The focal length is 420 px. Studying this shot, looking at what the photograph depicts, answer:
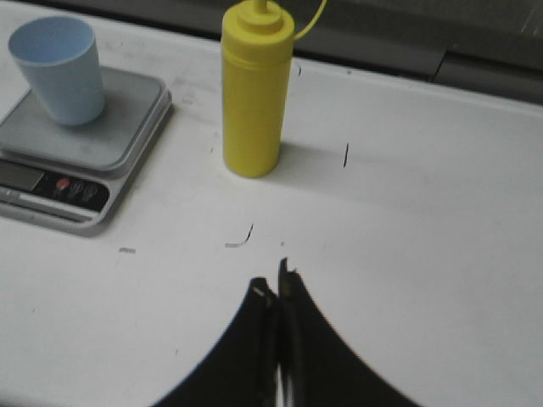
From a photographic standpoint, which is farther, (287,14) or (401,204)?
(401,204)

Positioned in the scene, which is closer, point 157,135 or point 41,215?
point 41,215

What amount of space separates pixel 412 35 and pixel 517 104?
17.6 centimetres

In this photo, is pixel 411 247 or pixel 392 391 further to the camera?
pixel 411 247

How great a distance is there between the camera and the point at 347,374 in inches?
2.70

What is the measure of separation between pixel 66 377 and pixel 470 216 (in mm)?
410

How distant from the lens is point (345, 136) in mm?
515

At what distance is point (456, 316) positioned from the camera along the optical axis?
1.242 feet

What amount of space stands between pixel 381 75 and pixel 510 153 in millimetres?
194

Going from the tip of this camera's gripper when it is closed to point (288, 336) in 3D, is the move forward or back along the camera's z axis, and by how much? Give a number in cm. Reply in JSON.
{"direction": "back", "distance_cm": 3.3}

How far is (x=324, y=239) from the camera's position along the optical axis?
0.420 meters

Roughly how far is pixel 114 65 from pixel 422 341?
1.616ft

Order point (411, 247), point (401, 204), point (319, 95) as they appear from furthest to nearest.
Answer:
point (319, 95) > point (401, 204) > point (411, 247)

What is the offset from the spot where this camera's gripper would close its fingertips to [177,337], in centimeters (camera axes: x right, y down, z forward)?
(-7.9, 8.8, 23.2)

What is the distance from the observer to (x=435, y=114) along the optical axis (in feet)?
1.811

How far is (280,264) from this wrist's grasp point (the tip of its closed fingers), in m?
0.282

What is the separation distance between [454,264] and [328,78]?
301mm

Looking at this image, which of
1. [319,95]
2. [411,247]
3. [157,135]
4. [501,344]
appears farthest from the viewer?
[319,95]

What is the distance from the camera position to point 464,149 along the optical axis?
51.7 centimetres

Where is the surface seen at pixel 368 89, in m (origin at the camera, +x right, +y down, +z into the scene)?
(0.136, -0.143, 0.573)

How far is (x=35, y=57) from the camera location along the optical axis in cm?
40.5

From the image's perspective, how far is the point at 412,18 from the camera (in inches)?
20.72

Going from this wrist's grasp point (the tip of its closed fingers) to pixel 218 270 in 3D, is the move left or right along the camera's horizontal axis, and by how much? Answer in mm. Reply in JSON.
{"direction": "left", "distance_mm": 50}

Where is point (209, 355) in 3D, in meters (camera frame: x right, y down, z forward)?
(-0.011, 0.029, 0.076)

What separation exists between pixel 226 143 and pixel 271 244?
0.376ft

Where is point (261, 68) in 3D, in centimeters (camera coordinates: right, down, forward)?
(-0.6, -10.3, 34.4)

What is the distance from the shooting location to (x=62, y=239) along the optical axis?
0.398 m
